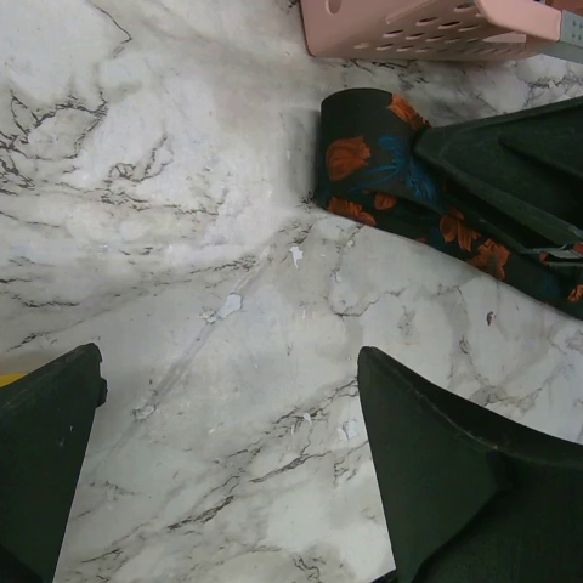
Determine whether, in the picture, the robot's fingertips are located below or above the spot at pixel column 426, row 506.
Above.
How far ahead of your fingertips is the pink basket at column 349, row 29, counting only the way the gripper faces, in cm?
12.4 cm.
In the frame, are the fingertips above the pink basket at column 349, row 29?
No.
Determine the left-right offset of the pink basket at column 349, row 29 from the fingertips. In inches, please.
1.9 in right.
